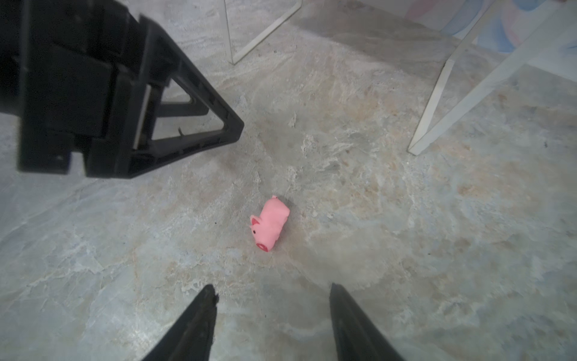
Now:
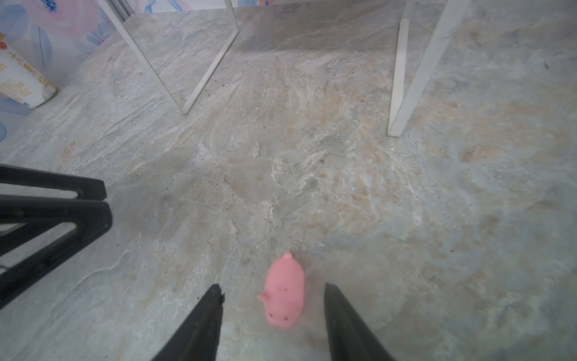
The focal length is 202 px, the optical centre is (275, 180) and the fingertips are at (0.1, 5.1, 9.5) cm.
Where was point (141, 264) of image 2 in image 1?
[168, 180]
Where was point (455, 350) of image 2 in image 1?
[409, 319]
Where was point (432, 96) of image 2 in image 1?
[452, 133]
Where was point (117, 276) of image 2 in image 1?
[143, 182]
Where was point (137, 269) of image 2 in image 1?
[163, 182]
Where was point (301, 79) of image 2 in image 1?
[348, 75]
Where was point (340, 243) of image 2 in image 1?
[345, 220]
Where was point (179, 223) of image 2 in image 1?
[209, 158]
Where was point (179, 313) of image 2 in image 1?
[196, 229]
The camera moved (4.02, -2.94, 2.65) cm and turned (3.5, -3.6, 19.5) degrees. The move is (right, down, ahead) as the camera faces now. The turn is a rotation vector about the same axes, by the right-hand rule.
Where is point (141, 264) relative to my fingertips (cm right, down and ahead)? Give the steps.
Match in image 1: (168, 180)
Lens distortion: small
Corrected for the turn = (168, 180) rotated by (-3.5, 3.6, -19.5) degrees = (191, 225)
Disparity in x = 191 - 141 = 50 px
Pixels from centre = 191 - 275 = -84 px
Depth = (focal length * move right - pixels from centre * move ahead) / disparity = (202 * 4.02 - (-84) * 2.65) / 50 = (812.04 - (-222.6)) / 50 = 1034.64 / 50 = 20.7 cm
Right of the camera ≈ -13.6 cm
Down from the camera ≈ 8.0 cm
From the fingertips = (right, down, depth) - fingertips = (-13.6, 8.0, 20.7) - (0.1, 5.1, 9.5) = (-13.7, 2.9, 11.2) cm
Is that point where the fingertips would close? no
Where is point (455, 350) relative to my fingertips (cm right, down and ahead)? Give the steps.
Match in image 1: (409, 319)
Lens distortion: small
Corrected for the turn = (409, 319) rotated by (-3.5, 3.6, -19.5) degrees = (479, 285)
Disparity in y = 285 - 350 = -65 px
Pixels from centre = 285 - 180 = 105 px
Depth = (focal length * move down - pixels from centre * move ahead) / disparity = (202 * (-2.94) - 105 * 2.65) / (-65) = (-593.88 - 278.25) / (-65) = -872.13 / (-65) = 13.4 cm
Right of the camera ≈ 11.9 cm
Down from the camera ≈ 10.5 cm
From the fingertips = (right, down, depth) - fingertips = (11.9, 10.5, 13.4) - (0.1, 5.1, 9.5) = (11.8, 5.4, 3.9) cm
Is that point where the fingertips would close? no
